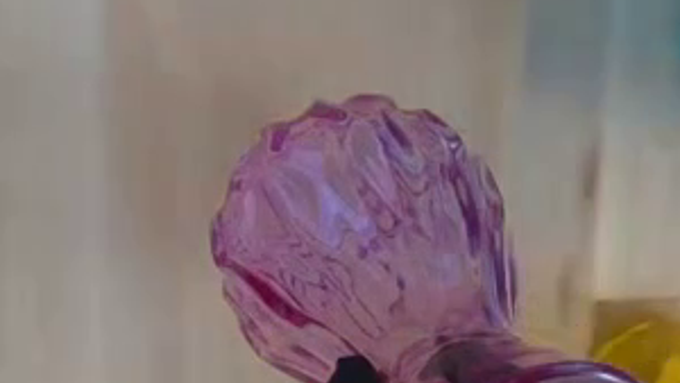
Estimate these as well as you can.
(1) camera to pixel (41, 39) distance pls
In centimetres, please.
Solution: 19.4 cm
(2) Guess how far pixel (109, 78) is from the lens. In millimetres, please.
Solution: 196 mm
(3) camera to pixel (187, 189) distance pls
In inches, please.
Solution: 7.9 in
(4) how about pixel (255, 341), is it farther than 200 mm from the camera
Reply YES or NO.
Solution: NO
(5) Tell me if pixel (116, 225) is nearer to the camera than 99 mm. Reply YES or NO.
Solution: NO
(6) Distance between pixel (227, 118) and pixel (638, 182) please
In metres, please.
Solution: 0.146 m
